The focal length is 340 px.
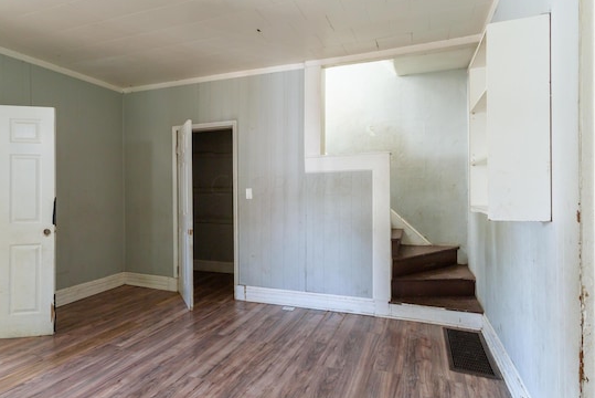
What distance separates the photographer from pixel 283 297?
12.5 feet

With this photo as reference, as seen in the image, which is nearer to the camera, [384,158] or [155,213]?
[384,158]

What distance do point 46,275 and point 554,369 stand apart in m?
3.65

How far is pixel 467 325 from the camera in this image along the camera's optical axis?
3159 millimetres

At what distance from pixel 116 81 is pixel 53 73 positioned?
697 mm

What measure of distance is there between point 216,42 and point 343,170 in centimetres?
176

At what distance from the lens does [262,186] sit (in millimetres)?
3874

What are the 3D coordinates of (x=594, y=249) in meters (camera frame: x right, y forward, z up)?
(0.99, 1.19, -0.17)

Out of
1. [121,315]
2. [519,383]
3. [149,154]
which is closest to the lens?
[519,383]

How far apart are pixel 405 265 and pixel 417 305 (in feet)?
1.48

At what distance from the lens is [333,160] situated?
357 centimetres

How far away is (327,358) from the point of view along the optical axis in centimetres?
263

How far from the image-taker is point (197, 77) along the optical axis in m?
4.05

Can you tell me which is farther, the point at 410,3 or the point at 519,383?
the point at 410,3

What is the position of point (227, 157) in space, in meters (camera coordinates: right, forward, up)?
(-1.14, 5.42, 0.68)

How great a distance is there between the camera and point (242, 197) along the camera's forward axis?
3971 mm

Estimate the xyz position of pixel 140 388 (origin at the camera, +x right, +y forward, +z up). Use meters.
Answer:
(-1.01, 2.18, -1.21)

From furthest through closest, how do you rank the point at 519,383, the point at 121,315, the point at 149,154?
the point at 149,154, the point at 121,315, the point at 519,383

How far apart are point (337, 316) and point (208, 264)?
9.07ft

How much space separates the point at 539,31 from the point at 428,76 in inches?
109

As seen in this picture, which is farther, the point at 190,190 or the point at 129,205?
the point at 129,205

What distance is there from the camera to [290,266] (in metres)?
3.78

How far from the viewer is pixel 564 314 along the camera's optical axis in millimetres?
1440
